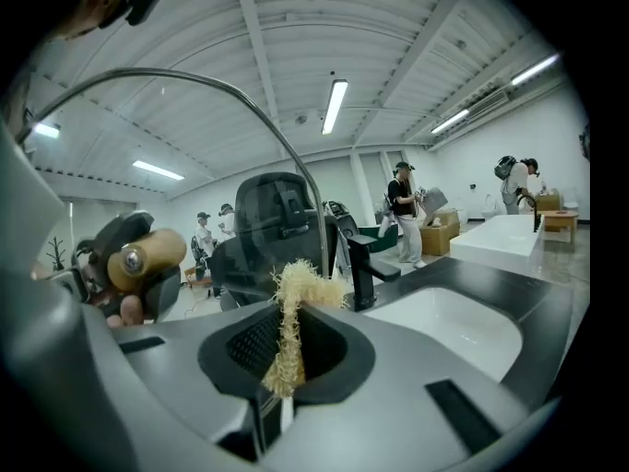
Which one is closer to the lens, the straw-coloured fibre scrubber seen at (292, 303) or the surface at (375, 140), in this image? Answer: the straw-coloured fibre scrubber seen at (292, 303)
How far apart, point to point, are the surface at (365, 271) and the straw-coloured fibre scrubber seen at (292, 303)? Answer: about 0.26 m
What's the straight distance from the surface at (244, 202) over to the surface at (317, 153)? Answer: about 3.61 m
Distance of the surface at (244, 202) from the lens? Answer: about 0.44 m
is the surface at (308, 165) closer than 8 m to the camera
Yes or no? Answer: yes
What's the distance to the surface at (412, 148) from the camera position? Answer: about 3.09 m
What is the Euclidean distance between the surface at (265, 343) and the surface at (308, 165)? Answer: about 3.88 m
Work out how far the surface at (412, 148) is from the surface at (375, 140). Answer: about 1.39 m
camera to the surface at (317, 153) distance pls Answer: about 3.35 m
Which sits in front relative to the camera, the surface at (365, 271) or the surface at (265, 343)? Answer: the surface at (265, 343)
